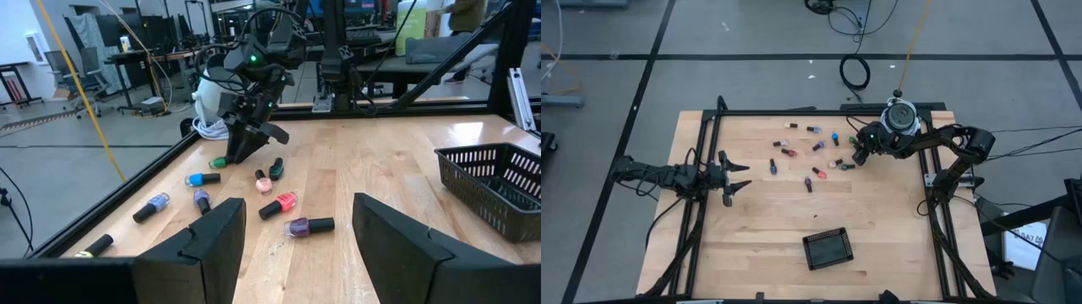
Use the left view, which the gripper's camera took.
Checking: how far is the spot at (65, 32) from my camera right now? Roughly is fine.

4.1 metres

I need the depth offset of the spot at (105, 92) relative to the spot at (59, 197), please. Roughly is fine.

2.1 metres

Determine whether the purple bottle at (310, 226) is located at a distance greater than 0.74 metres from the camera.

no

Range to the spot at (59, 123)? Roughly is fine.

4.3 metres

What's the depth of the spot at (465, 166) in this frame? Roughly is fine.

0.4 metres

I wonder if the spot at (335, 166) is further away from the camera than the spot at (223, 80).

no

